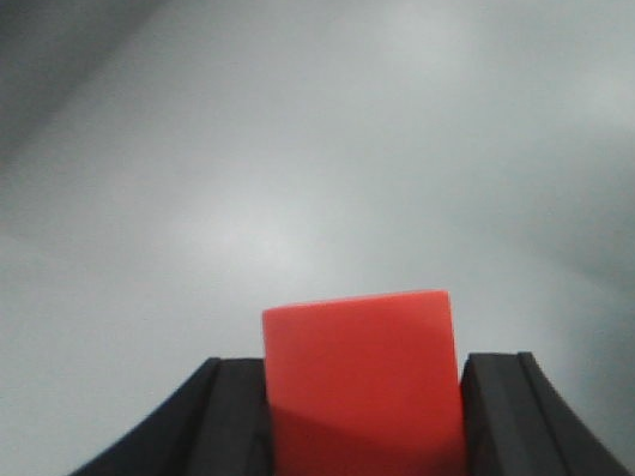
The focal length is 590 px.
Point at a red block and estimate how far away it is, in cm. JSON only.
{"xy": [363, 391], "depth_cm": 11.7}
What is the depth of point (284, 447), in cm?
11.7
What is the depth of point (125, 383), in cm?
111.2
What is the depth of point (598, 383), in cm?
117.6
